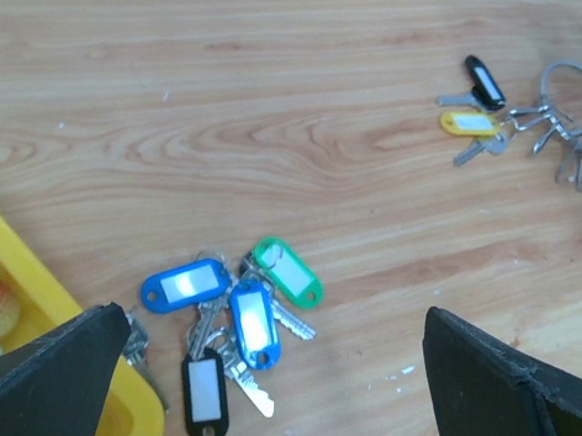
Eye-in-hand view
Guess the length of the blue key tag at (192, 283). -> Approx. 1.9 in.
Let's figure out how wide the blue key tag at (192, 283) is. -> Approx. 0.8 in.
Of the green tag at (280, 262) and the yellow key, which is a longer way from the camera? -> The yellow key.
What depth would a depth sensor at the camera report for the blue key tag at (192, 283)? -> Approx. 11.1 in.
